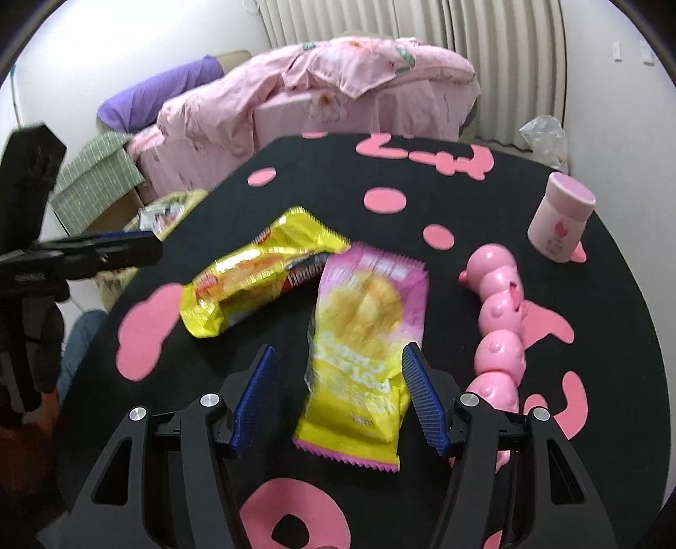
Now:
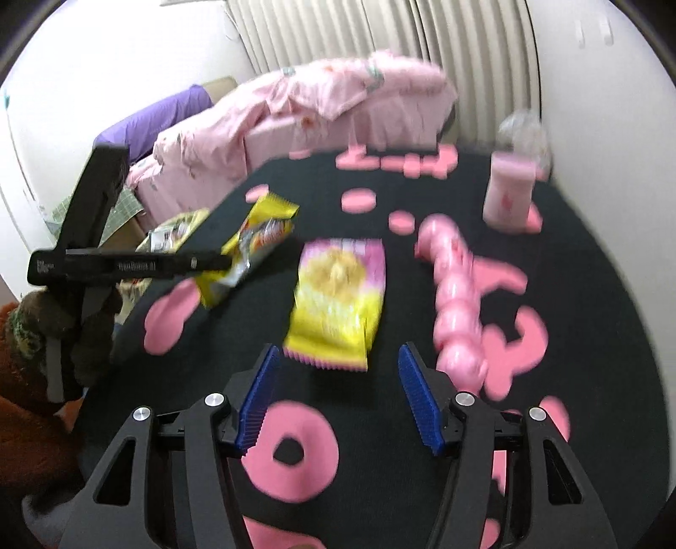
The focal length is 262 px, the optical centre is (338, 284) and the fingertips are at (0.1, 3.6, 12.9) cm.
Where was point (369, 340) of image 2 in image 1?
[402, 417]
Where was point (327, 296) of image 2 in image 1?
[353, 348]
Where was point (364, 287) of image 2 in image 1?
[399, 333]
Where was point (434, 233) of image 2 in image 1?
[489, 268]
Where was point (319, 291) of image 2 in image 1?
[343, 341]
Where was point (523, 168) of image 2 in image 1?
[582, 194]
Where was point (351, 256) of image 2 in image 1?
[386, 286]
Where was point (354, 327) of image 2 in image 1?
[386, 403]
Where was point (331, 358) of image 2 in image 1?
[356, 453]
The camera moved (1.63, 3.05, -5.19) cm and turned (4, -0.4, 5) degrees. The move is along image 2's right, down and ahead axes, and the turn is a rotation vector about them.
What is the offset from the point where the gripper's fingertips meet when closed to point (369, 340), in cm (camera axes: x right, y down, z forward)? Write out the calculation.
Match in image 1: (402, 417)
Lens distortion: too large to triangulate
Depth by eye ≈ 15.6 cm
Right of the camera = (x - centre x) * depth / focal length = (369 - 338) * 15.6 / 262 = 1.8 cm
Down from the camera = (y - centre y) * depth / focal length = (340 - 284) * 15.6 / 262 = 3.3 cm
Offset = (right, down, depth) - fingertips = (1.8, 3.3, 15.6) - (0.1, 3.6, 12.9) = (1.7, -0.3, 2.7) cm
If I closed now, would that point be between the fingertips? no
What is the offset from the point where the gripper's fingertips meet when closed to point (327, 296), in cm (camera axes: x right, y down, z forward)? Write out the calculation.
Match in image 1: (353, 348)
Lens distortion: small
Corrected for the turn = (353, 348) rotated by (-4, 0.4, -5) degrees = (362, 366)
Disparity in y = 366 - 296 = 70 px
Pixels from centre = 366 - 284 = 82 px
Depth = (focal length * move down - pixels from centre * move ahead) / disparity = (262 * 3.05 - 82 * (-5.19)) / 70 = (799.1 - (-425.58)) / 70 = 1224.68 / 70 = 17.5 cm
Right of the camera = (x - centre x) * depth / focal length = (327 - 338) * 17.5 / 262 = -0.7 cm
Down from the camera = (y - centre y) * depth / focal length = (296 - 284) * 17.5 / 262 = 0.8 cm
Offset = (right, down, depth) - fingertips = (-0.7, 0.8, 17.5) - (0.1, 3.6, 12.9) = (-0.8, -2.8, 4.6) cm
If I closed now, would that point be between the fingertips? no
